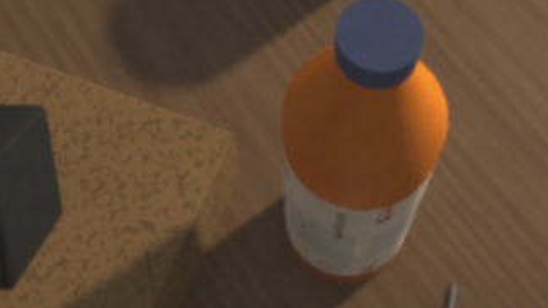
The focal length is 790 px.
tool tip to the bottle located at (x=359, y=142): 17.4 centimeters.
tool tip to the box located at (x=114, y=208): 30.3 centimeters.
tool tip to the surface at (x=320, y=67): 18.2 centimeters.
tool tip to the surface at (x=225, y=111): 37.3 centimeters.
